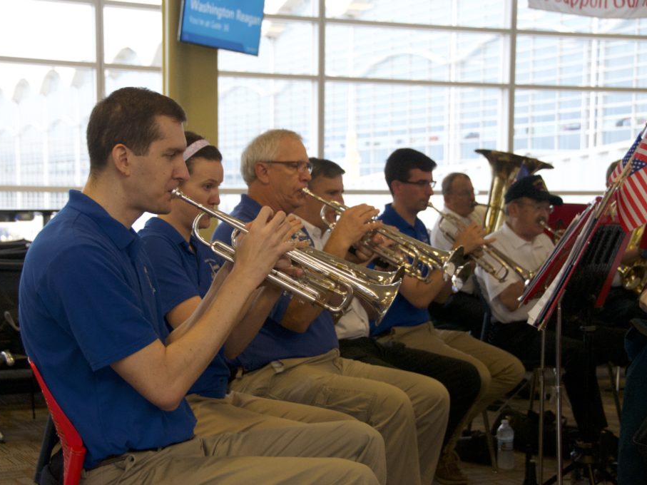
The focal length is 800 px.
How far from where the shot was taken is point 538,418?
424 cm

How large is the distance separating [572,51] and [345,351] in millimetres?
8521

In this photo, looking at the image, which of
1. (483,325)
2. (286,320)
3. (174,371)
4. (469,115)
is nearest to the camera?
(174,371)

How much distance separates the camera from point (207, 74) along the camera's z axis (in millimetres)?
7107

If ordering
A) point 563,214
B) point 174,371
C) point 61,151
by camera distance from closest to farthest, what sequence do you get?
point 174,371 < point 563,214 < point 61,151

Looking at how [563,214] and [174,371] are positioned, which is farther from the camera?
[563,214]

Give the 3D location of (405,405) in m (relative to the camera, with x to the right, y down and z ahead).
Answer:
(0.31, 0.63, 3.08)

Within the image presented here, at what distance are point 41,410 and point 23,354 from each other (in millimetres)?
888

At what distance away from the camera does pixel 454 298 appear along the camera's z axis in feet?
17.4

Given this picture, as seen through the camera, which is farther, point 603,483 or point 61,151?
point 61,151

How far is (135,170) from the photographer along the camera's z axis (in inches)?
79.9

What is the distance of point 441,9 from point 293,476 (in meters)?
9.22

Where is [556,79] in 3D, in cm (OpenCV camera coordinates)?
(315, -220, 1088)

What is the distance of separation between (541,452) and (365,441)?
1463 millimetres

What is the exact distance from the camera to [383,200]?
10203 mm

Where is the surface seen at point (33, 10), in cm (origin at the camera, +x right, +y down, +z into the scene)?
(-317, -254, 871)

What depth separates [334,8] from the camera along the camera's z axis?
9.90 m

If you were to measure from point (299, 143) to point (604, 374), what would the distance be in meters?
4.13

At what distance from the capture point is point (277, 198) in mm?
3483

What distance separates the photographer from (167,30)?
677cm

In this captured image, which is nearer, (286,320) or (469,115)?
(286,320)

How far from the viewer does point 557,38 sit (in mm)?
10785

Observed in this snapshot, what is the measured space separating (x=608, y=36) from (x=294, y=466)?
10359 millimetres
